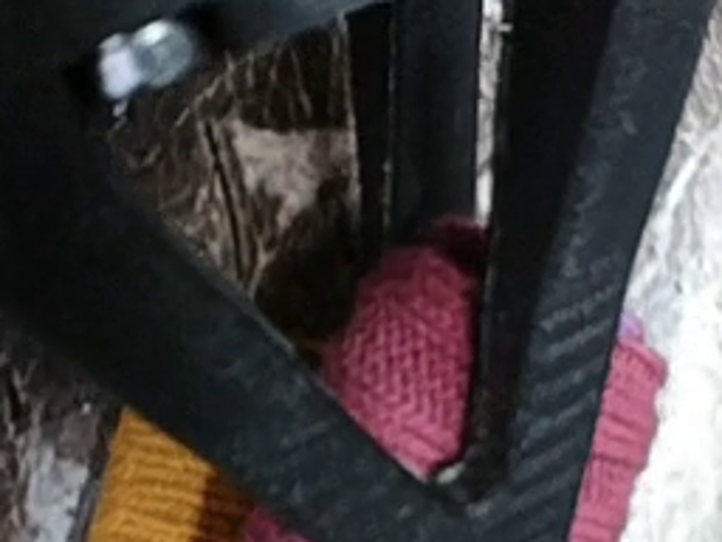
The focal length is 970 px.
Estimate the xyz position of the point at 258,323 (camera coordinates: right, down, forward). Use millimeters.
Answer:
(-7, 4, 65)

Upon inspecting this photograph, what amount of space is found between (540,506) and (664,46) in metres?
0.04

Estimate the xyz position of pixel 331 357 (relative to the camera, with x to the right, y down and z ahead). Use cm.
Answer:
(-0.3, 0.8, 8.9)

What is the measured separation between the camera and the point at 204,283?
6.2 centimetres

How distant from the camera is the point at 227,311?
0.06m

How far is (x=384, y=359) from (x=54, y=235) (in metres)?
0.04

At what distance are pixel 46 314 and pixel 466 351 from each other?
1.57 inches

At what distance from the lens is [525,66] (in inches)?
2.66

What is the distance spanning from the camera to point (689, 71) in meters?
0.07

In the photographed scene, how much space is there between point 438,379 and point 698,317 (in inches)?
2.26

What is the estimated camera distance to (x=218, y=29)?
0.05 m

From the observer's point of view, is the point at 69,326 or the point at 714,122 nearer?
the point at 69,326

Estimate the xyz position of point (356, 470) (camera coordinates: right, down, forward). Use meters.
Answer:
(0.000, 0.015, 0.075)

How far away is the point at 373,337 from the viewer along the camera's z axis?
87 mm

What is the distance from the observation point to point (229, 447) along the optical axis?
0.225 ft

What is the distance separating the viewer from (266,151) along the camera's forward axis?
0.13 meters

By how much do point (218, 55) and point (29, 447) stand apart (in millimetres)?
78

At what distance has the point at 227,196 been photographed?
0.410 ft
